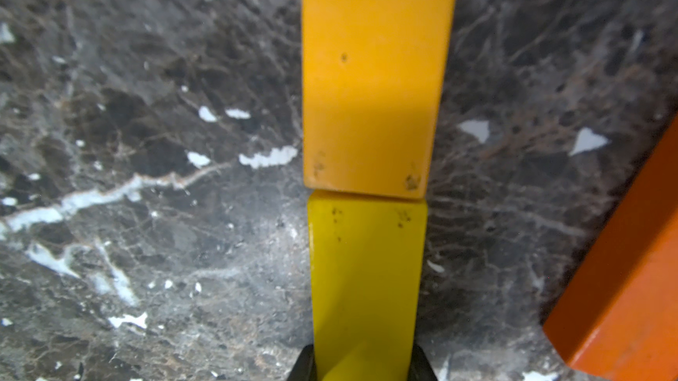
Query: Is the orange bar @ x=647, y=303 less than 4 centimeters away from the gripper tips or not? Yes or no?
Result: no
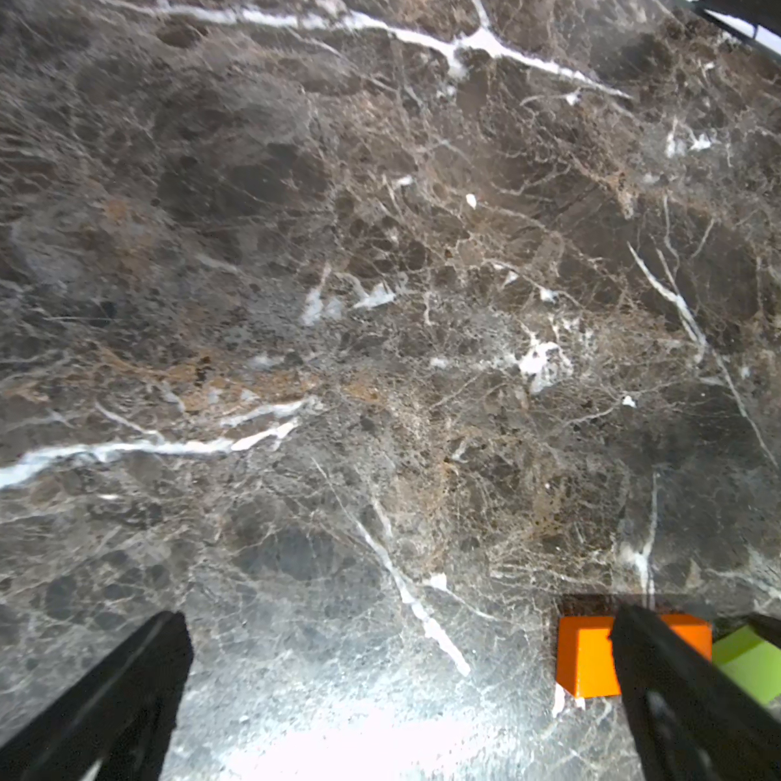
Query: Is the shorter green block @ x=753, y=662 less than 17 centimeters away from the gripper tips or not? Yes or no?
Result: no
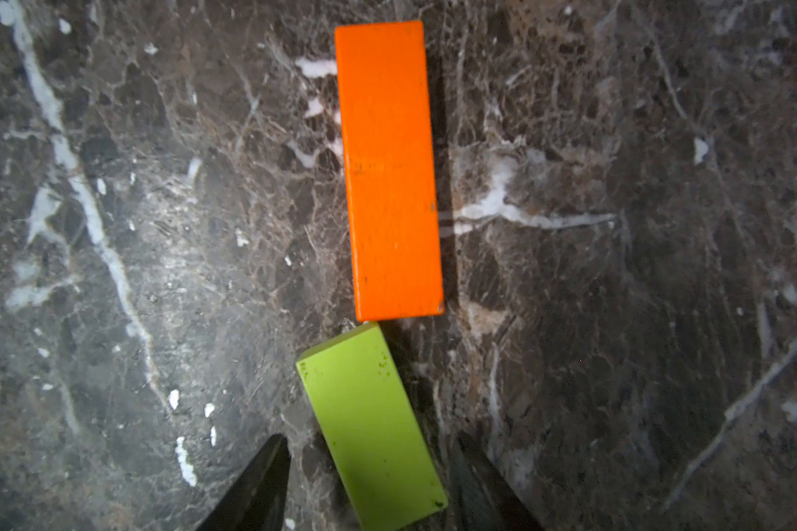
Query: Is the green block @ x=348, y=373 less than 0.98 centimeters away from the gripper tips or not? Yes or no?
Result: no
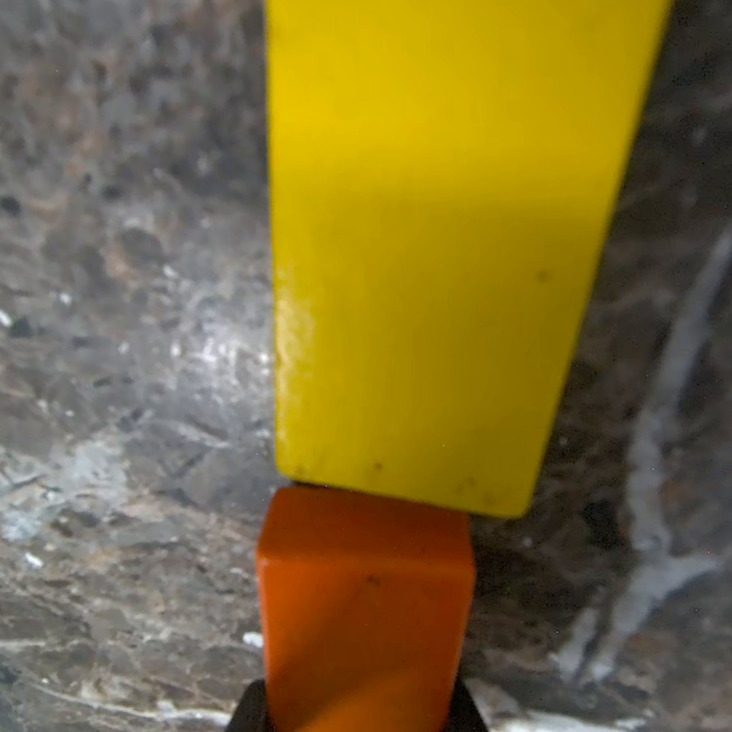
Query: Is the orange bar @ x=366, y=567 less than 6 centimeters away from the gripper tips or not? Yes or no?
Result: yes
